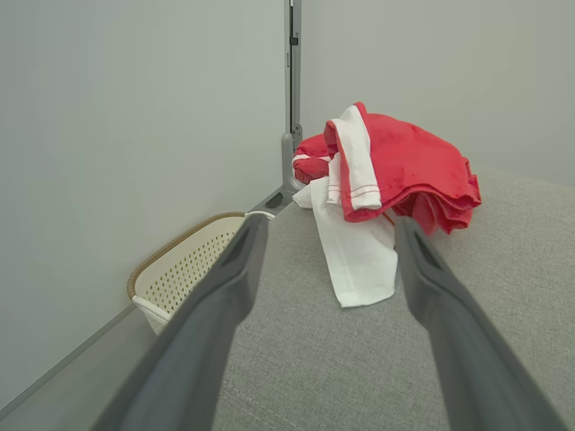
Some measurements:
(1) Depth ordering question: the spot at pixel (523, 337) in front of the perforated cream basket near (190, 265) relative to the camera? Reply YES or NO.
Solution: YES
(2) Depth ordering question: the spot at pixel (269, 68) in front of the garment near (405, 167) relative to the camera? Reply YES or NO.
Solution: NO
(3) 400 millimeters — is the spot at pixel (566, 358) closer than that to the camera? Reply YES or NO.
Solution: YES
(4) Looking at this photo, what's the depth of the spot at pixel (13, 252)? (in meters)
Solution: 0.435 meters
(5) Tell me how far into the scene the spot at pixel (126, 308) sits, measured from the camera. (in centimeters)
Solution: 61.8 centimeters
